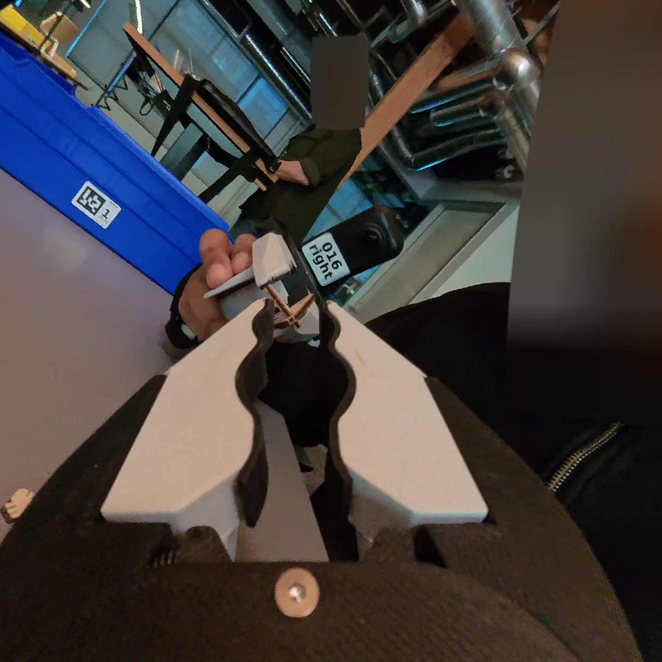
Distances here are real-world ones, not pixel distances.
Distance of the point at (412,92) relative to the point at (396,512)?
Around 3332mm, point to point.

Distance of the point at (625,597) relative to the point at (129,372)?
Around 314mm, point to point.

Distance of the point at (61,376) relative to the point at (472,133)?
Around 3919mm, point to point.

